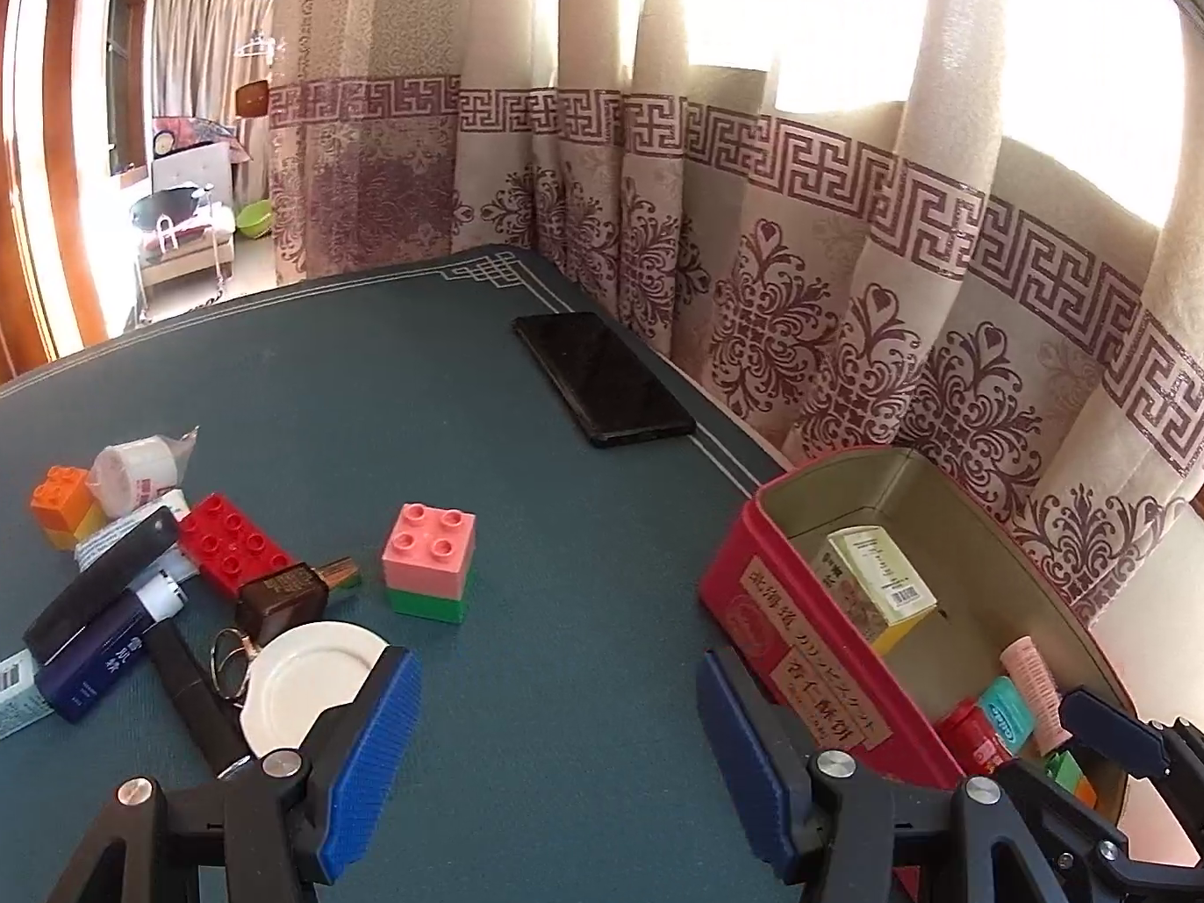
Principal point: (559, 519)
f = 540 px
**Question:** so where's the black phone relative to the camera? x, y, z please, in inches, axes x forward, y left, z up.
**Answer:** 14.4, -1.3, 3.8

